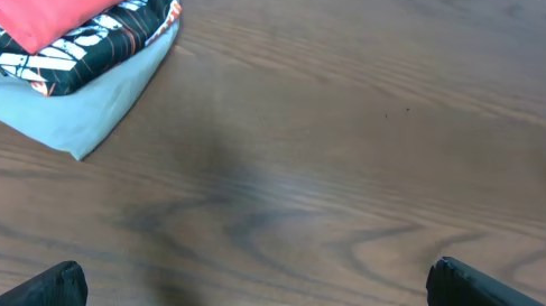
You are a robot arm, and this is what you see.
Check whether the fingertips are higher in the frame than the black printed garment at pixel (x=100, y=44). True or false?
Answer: False.
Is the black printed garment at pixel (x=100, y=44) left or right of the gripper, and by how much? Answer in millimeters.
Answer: It's 156 mm left.
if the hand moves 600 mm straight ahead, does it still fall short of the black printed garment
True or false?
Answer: False
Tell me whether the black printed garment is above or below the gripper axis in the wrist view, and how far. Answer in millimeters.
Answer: Nudge it 8 mm up.
